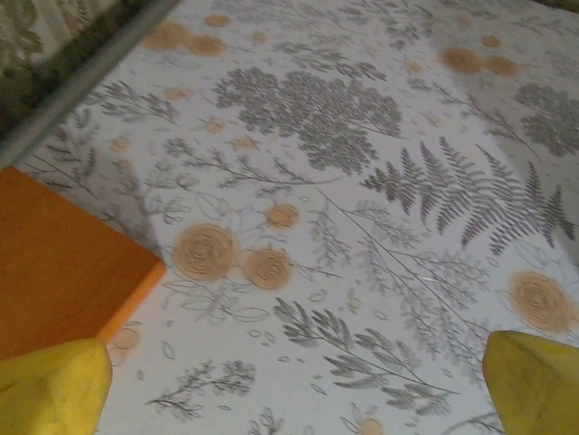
the spot at 23,317 z distance from camera (m): 0.188
the spot at 151,29 depth value (m): 0.343
the spot at 23,317 to the spot at 406,222 dist (m): 0.233
the spot at 539,139 farther than the spot at 12,157 by (m): 0.056
distance from camera to the spot at 59,378 (m): 0.076
larger camera distance the spot at 406,222 or the spot at 415,325: spot at 406,222
est. distance the spot at 59,378 to the spot at 12,157 (m): 0.247
